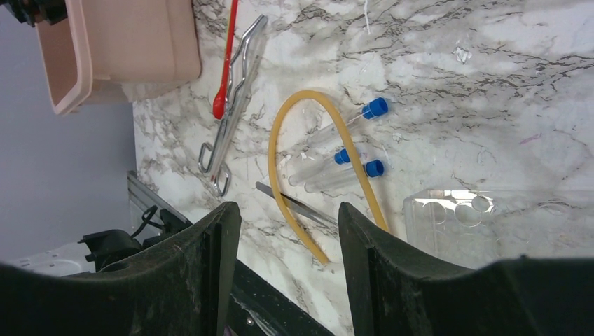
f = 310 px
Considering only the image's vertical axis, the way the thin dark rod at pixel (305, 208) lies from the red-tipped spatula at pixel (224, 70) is down.
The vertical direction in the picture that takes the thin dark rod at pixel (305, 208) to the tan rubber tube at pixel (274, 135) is up.
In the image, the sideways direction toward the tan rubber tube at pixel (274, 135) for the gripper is left.
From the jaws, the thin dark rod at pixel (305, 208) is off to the right as seen in the photo.
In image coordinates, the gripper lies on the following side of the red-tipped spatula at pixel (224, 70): right.
